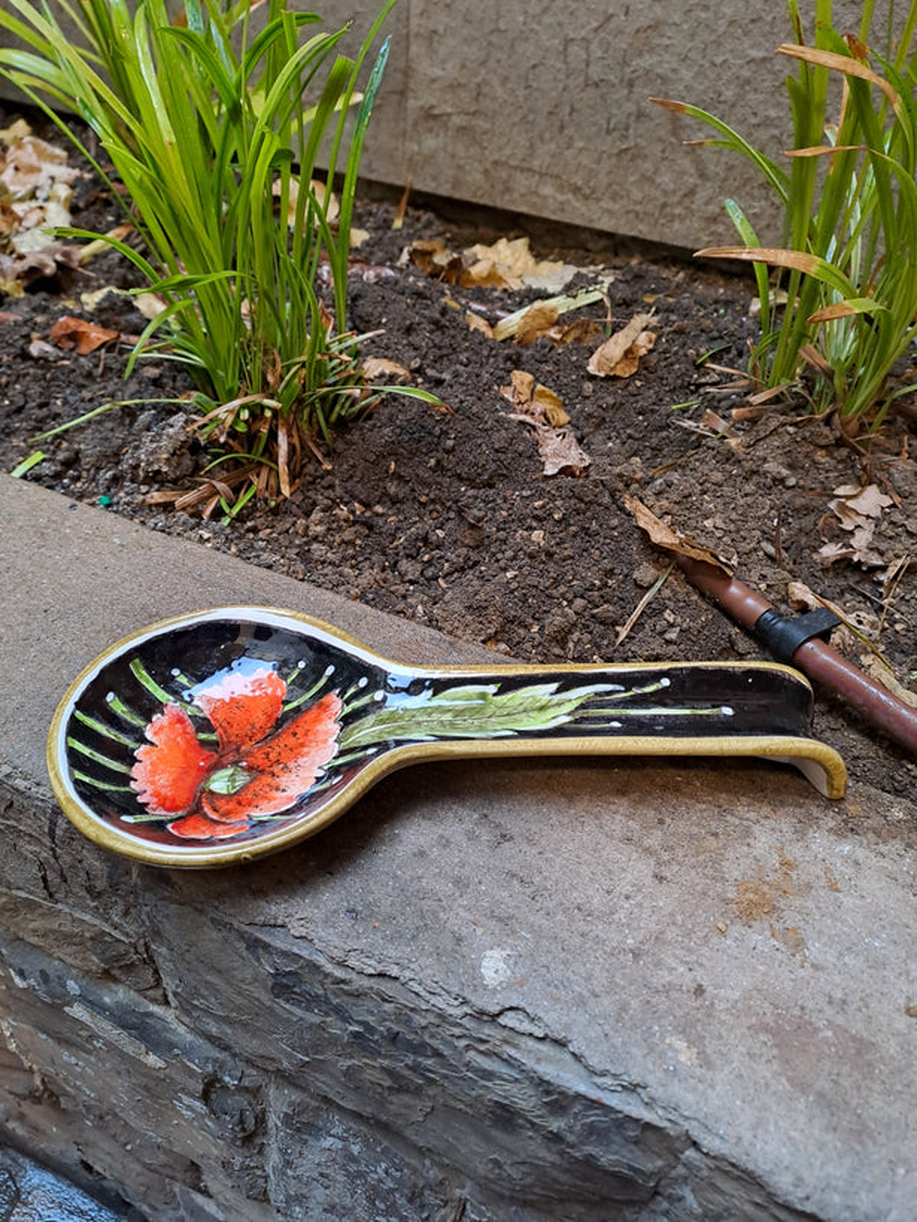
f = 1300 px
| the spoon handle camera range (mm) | 392 |
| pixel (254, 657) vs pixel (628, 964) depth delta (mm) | 75 |
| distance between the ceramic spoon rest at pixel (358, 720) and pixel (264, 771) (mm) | 33 |
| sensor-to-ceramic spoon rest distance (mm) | 408 |
